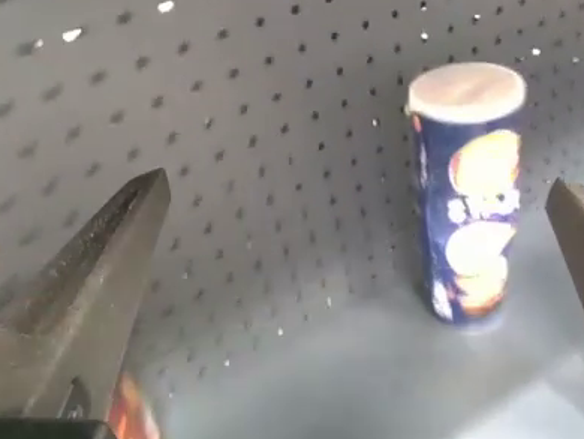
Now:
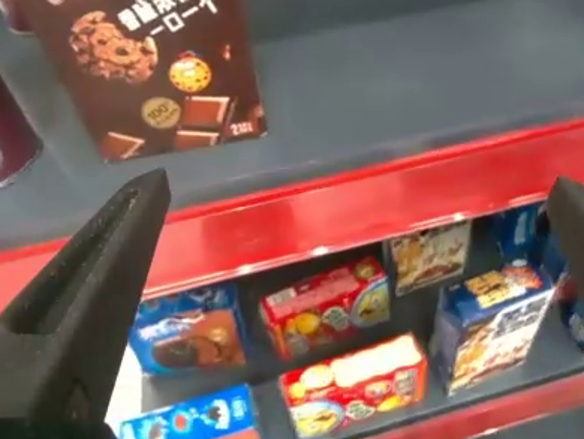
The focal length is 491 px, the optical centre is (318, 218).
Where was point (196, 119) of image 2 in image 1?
out of view
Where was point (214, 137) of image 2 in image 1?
out of view
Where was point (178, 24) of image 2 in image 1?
out of view
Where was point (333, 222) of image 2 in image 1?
out of view
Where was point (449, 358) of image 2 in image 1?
out of view
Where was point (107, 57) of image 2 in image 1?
out of view
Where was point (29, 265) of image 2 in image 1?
out of view
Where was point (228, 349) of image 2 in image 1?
out of view
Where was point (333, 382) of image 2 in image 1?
out of view
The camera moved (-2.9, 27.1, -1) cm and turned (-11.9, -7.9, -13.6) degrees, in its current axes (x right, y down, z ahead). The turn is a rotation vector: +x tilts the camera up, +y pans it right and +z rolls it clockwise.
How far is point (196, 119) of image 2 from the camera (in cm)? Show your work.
Match in image 1: out of view, so can't triangulate
Depth ≈ 24.7 cm
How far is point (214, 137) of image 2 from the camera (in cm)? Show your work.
Match in image 1: out of view, so can't triangulate
Depth ≈ 25.8 cm
